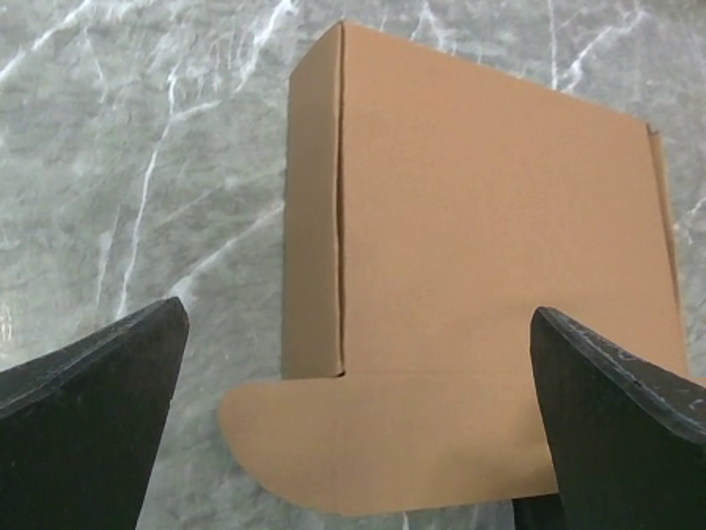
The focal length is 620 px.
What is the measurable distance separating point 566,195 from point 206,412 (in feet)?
0.79

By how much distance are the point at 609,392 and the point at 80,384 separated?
85 millimetres

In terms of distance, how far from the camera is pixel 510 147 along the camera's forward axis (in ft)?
1.17

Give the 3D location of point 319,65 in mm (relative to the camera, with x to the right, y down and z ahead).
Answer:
(-18, -107, 328)

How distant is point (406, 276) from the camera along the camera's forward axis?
0.30 m

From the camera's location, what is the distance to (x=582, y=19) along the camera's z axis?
20.73 inches

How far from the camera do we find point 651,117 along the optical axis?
1.796 feet

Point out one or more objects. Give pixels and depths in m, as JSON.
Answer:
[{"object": "box", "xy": [485, 216], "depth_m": 0.334}]

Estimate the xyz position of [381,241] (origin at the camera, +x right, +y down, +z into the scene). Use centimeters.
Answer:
(1.4, -1.2, 29.9)

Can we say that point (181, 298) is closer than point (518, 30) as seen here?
Yes

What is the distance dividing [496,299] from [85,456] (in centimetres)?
25.2

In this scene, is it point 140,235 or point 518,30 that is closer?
point 140,235

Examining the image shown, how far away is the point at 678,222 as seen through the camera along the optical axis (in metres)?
0.54

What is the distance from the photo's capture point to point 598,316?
360 millimetres

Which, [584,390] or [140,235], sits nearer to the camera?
[584,390]

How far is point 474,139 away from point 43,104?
0.22 m

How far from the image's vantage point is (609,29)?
0.54 metres

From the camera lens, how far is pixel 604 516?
10.0 centimetres
